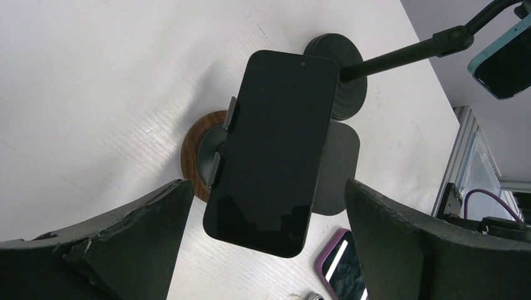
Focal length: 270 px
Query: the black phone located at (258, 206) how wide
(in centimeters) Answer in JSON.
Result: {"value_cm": 7.1}
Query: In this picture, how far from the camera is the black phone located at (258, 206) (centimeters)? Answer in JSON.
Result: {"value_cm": 18.7}
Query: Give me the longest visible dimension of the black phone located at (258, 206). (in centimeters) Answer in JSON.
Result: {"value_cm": 14.6}
